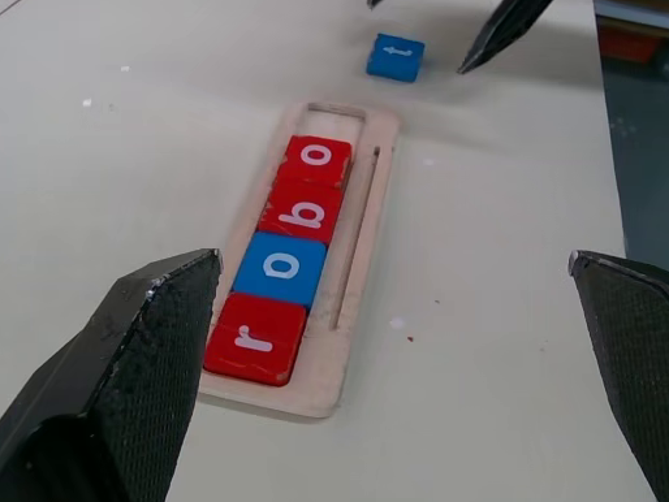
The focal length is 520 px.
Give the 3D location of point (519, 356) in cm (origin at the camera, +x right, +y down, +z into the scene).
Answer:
(6.9, 3.9, 18.9)

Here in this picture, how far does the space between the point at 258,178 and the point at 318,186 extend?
0.028 m

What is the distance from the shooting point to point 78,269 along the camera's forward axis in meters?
0.197

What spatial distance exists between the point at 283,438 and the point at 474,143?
17.0cm

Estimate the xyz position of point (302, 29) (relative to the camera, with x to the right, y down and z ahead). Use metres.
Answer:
(-0.019, -0.135, 0.307)

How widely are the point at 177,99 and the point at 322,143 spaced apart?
81 mm

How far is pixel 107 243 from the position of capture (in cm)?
20.5

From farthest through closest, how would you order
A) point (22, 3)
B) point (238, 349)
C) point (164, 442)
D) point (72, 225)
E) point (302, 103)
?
point (22, 3)
point (302, 103)
point (72, 225)
point (238, 349)
point (164, 442)

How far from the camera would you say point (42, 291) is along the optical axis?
19.1cm

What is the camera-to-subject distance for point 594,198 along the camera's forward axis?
23.9cm

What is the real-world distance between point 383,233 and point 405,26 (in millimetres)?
167

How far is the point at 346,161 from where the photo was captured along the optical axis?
235 millimetres

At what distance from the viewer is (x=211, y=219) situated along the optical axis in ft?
0.709

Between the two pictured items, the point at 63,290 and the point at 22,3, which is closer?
the point at 63,290

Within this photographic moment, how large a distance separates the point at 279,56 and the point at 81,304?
0.575ft

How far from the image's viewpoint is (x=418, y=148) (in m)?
0.252

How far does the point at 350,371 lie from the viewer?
0.598 ft

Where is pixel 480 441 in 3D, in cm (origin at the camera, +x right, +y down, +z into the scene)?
(4.8, 6.3, 17.0)

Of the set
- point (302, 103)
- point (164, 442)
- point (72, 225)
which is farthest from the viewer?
point (302, 103)

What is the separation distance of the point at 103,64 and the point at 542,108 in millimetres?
240

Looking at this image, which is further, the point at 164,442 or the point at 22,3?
the point at 22,3

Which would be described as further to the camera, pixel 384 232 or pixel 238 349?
pixel 384 232

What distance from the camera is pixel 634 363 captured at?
80 mm
